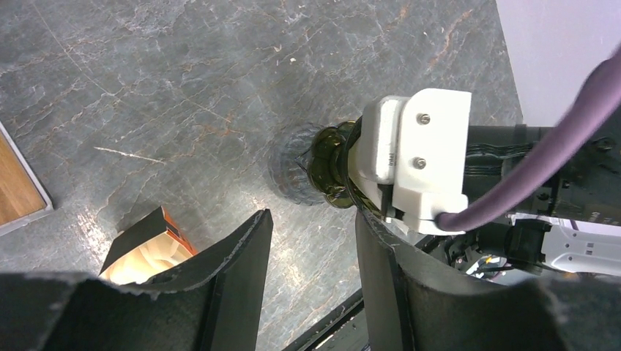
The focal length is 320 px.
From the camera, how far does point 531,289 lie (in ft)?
0.112

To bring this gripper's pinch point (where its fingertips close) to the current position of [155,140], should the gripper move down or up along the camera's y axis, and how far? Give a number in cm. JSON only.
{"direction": "up", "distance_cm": 5.8}

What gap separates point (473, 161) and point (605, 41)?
2.080 feet

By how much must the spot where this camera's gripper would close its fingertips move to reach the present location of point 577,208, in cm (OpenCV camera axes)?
(14.9, -0.1, 2.7)

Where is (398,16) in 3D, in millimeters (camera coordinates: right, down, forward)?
(135, -263, 516)

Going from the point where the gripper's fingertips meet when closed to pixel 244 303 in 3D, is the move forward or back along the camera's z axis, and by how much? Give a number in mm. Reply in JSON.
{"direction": "back", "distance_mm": 55}

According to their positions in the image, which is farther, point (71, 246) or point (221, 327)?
point (71, 246)

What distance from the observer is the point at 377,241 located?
101 mm

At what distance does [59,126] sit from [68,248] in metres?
0.122

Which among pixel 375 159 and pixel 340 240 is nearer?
pixel 375 159

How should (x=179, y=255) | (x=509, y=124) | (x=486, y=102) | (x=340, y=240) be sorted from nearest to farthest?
(x=179, y=255) < (x=340, y=240) < (x=486, y=102) < (x=509, y=124)

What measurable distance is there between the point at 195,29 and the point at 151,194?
0.644ft

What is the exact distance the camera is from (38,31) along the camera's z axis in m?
0.298

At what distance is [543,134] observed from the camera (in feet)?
0.616

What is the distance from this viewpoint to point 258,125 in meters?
0.406

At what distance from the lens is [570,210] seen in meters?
0.179

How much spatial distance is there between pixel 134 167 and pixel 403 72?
42.2cm

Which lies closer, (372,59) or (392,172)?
(392,172)

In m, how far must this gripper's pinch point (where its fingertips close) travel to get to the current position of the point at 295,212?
0.288

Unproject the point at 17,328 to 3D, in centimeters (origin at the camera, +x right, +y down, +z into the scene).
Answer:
(-2.8, 1.4, 3.0)

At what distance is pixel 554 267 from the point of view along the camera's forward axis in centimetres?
47.4

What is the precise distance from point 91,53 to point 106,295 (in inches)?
14.67

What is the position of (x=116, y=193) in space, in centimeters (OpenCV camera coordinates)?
(-21.1, 1.8, 33.2)

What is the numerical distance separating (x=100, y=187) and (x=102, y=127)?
0.204 feet

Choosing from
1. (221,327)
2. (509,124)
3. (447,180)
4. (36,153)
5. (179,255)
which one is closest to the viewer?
(221,327)

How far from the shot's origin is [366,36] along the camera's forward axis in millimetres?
486

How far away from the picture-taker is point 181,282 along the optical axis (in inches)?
2.66
